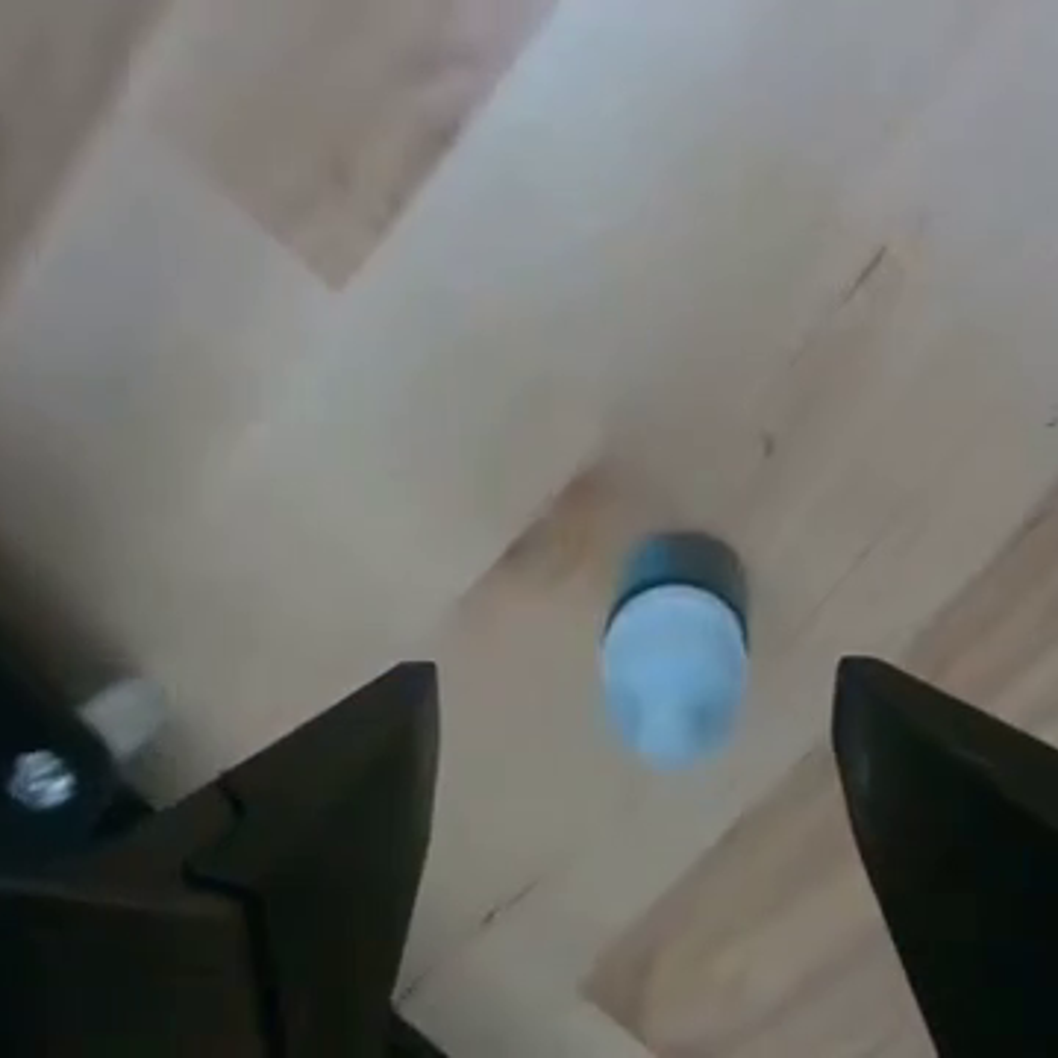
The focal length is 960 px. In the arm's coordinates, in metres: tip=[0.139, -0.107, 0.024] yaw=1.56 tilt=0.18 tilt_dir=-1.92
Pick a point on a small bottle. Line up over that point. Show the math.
Small bottle: at (674, 650)
Spot straight below the gripper: (660, 641)
Offset right in the picture ≈ 0.002 m
Offset up in the picture ≈ -0.001 m
Picture right, in the arm's axes = (cos(yaw), sin(yaw)) = (cos(1.56), sin(1.56)) = (0.011, 1.000)
Picture up, in the arm's axes = (-sin(yaw), cos(yaw)) = (-1.000, 0.011)
Move = offset right × picture right + offset up × picture up = 0.002 × (0.011, 1.000) + (-0.001) × (-1.000, 0.011) = (0.001, 0.002) m
Goal = tip + move = (0.139, -0.107) + (0.001, 0.002) = (0.140, -0.105) m
Distance to move = √(0.001² + 0.002²) = 0.002 m
Lined up already (within 0.02 m)? 0.002 < 0.02, so yes
